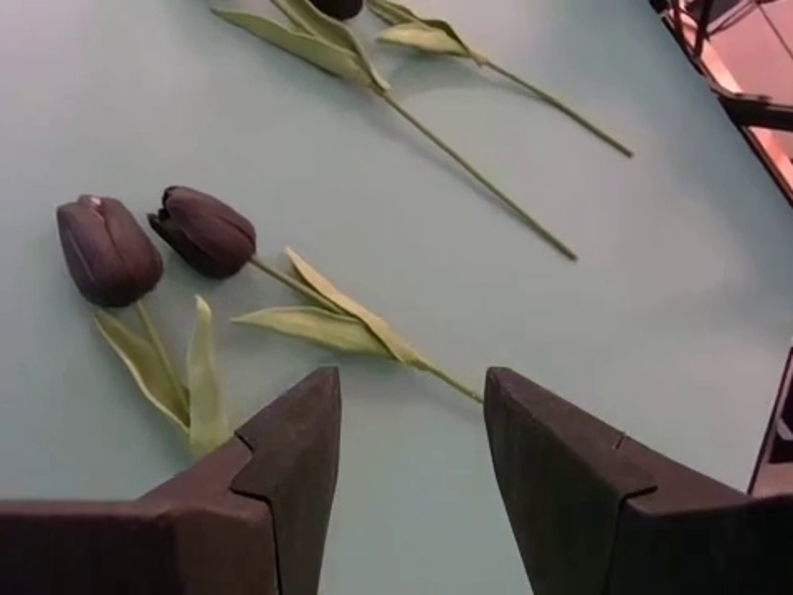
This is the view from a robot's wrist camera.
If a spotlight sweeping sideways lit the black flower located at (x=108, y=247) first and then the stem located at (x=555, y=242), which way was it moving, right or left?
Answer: Right
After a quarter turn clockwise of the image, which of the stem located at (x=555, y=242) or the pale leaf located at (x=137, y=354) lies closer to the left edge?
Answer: The pale leaf
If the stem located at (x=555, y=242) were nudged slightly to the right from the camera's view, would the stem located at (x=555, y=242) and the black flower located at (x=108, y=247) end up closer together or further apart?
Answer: Further apart
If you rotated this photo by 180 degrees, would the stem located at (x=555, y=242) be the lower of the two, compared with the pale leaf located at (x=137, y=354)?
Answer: Yes
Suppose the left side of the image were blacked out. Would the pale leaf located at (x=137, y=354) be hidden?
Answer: Yes
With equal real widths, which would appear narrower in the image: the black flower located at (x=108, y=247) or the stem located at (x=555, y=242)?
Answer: The stem
